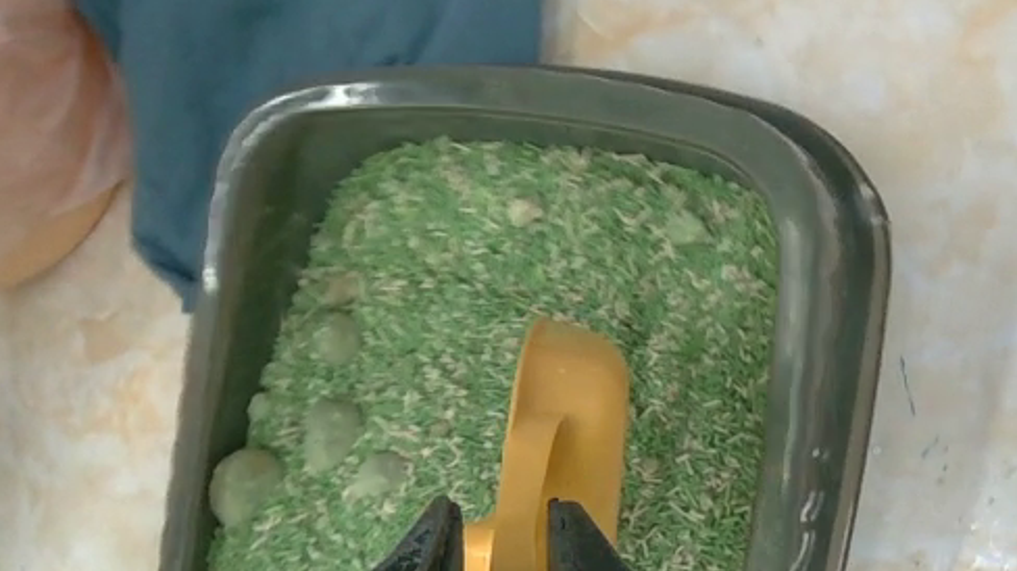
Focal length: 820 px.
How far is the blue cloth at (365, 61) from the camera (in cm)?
39.4
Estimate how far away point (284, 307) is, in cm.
37.4
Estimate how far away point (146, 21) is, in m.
0.377
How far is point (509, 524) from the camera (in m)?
0.127
